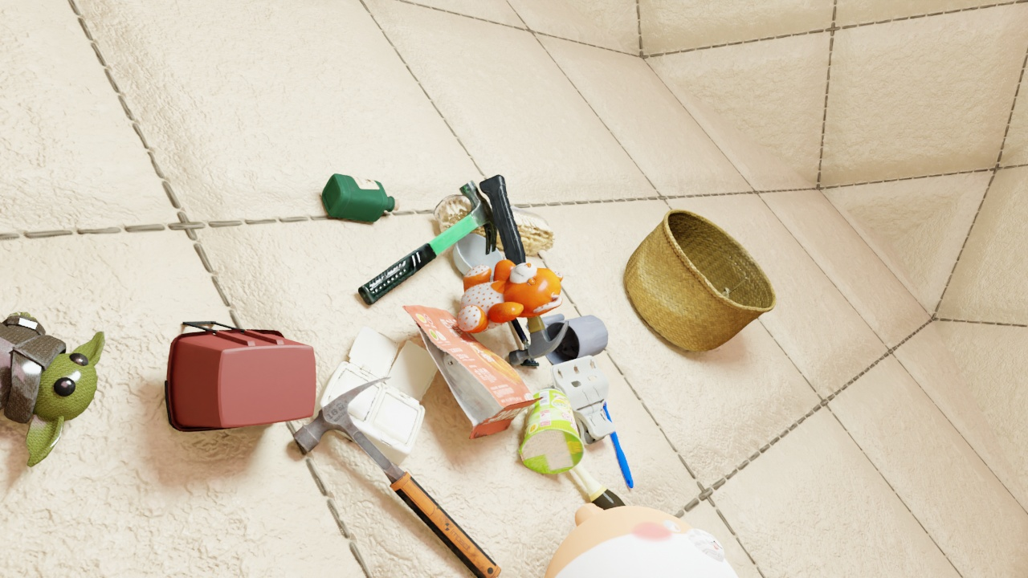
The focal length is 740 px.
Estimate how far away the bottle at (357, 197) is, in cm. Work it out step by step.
Edge pixels: (321, 193), (395, 205)
Physical size parallel to the image plane ≈ 12.9 cm
Apparent size = sqrt((395 - 321)^2 + (205 - 193)^2) = 75 px
Depth = focal length * physical size / apparent size = 740 * 12.9 / 75 = 127.3 cm
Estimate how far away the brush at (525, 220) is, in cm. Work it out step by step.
Edge pixels: (435, 207), (553, 241)
Physical size parallel to the image plane ≈ 24.0 cm
Apparent size = sqrt((553 - 435)^2 + (241 - 207)^2) = 123 px
Depth = focal length * physical size / apparent size = 740 * 24.0 / 123 = 144.4 cm
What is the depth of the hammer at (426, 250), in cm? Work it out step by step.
Edge pixels: (366, 304), (480, 192)
Physical size parallel to the image plane ≈ 27.1 cm
Apparent size = sqrt((480 - 366)^2 + (304 - 192)^2) = 160 px
Depth = focal length * physical size / apparent size = 740 * 27.1 / 160 = 125.3 cm
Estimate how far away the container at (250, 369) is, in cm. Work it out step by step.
Edge pixels: (166, 376), (316, 376)
Physical size parallel to the image plane ≈ 18.0 cm
Apparent size = 316 - 166 = 150 px
Depth = focal length * physical size / apparent size = 740 * 18.0 / 150 = 88.8 cm
